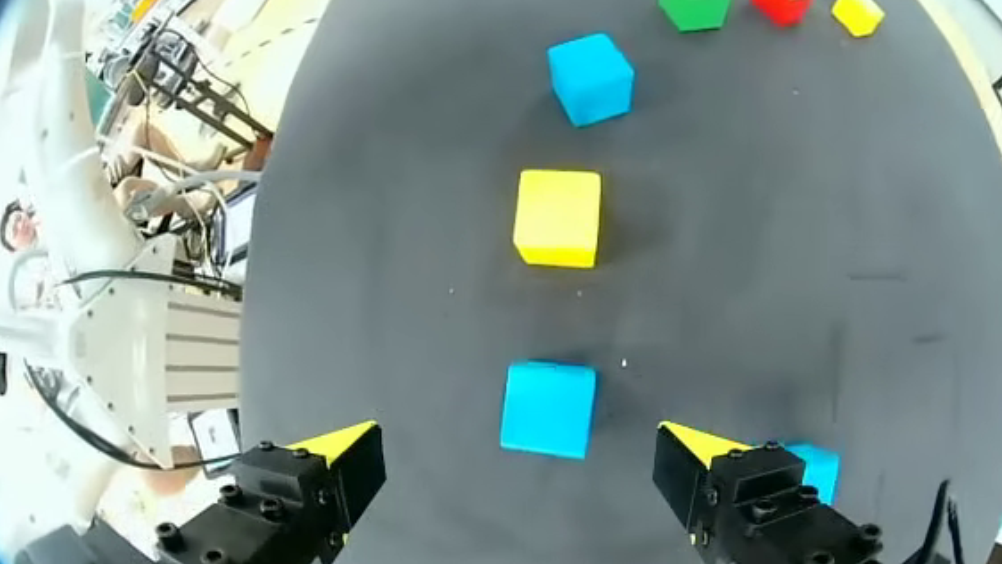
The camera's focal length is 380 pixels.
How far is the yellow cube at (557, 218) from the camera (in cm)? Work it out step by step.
Real span ≈ 3.0 cm
Endpoints: (515, 215), (599, 221)
Apparent span = √((599 − 515)² + (221 − 215)²) = 84 px
Depth = focal length × real span / apparent span = 380 × 3.0 / 84 = 13.6 cm
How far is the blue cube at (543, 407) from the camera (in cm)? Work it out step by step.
Real span ≈ 3.1 cm
Endpoints: (503, 402), (593, 414)
Apparent span = √((593 − 503)² + (414 − 402)²) = 91 px
Depth = focal length × real span / apparent span = 380 × 3.1 / 91 = 12.9 cm
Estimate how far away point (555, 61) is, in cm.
14.4
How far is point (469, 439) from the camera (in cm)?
15.6
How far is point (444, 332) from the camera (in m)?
0.17
